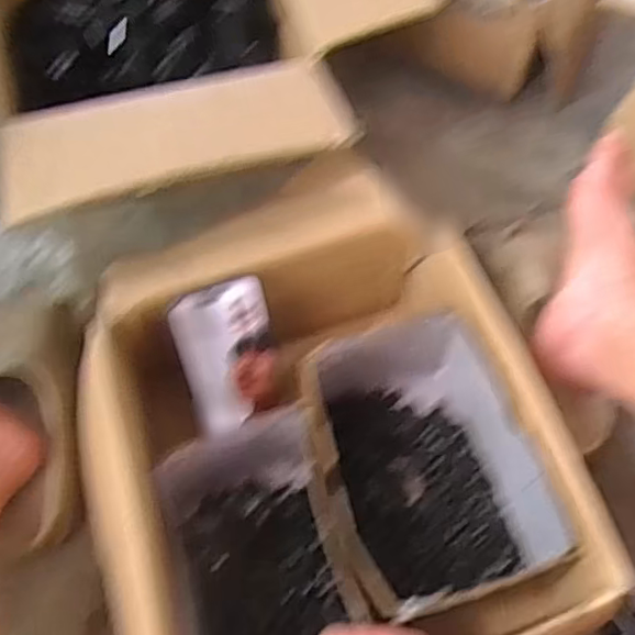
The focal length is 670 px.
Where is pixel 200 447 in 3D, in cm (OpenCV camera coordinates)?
(-9.9, 11.0, 57.0)

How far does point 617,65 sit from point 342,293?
0.598 meters

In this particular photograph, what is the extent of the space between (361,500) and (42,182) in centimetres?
37.5

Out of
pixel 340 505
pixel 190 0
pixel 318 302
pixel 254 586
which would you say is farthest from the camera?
pixel 190 0

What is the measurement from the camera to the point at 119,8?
76.8cm

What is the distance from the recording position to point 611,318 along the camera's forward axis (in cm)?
54.3

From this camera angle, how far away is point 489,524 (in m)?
0.556

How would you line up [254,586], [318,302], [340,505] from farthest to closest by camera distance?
[318,302], [254,586], [340,505]

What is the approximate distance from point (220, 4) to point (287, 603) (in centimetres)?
64.2

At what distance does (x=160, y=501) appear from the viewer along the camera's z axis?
1.576 ft

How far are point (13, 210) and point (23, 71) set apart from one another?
0.247 metres

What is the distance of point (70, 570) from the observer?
549 mm

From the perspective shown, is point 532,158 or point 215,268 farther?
point 532,158

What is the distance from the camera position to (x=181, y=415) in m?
0.602

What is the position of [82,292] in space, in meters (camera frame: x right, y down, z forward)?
(-0.216, -0.023, 0.619)

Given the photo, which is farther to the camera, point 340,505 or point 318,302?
point 318,302

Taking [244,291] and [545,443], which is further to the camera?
[244,291]

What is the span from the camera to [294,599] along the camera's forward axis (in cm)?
51.3

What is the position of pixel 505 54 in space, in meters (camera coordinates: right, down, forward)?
(0.216, -0.302, 0.774)

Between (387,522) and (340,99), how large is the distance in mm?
372

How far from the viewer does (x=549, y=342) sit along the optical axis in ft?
1.861

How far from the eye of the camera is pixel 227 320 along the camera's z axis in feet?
1.779

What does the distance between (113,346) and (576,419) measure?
1.299ft
